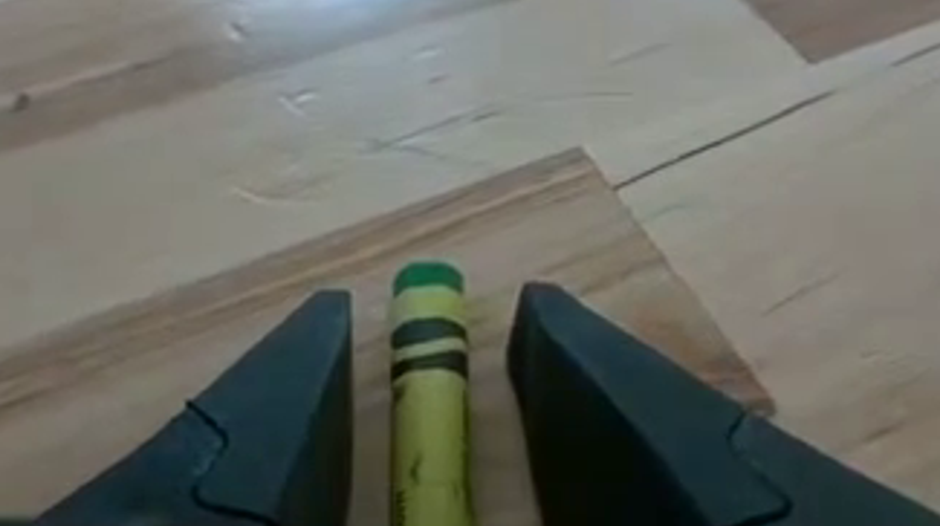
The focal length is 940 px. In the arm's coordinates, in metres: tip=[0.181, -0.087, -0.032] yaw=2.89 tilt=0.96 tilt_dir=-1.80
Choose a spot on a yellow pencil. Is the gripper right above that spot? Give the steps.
Yellow pencil: at (429, 492)
Where the gripper would land: (450, 341)
Gap right in the image ≈ -0.003 m
Gap up in the image ≈ -0.023 m
Image right, in the arm's axes = (cos(yaw), sin(yaw)) = (cos(2.89), sin(2.89)) = (-0.969, 0.249)
Image up, in the arm's axes = (-sin(yaw), cos(yaw)) = (-0.249, -0.969)
Move = gap right * image right + gap up * image up = -0.003 * (-0.969, 0.249) + (-0.023) * (-0.249, -0.969) = (0.009, 0.022) m
Goal = tip + move = (0.181, -0.087) + (0.009, 0.022) = (0.190, -0.065) m
Distance to move = sqrt(0.009^2 + 0.022^2) = 0.024 m
Lined up (within 0.02 m)? 0.024 >= 0.02, so no
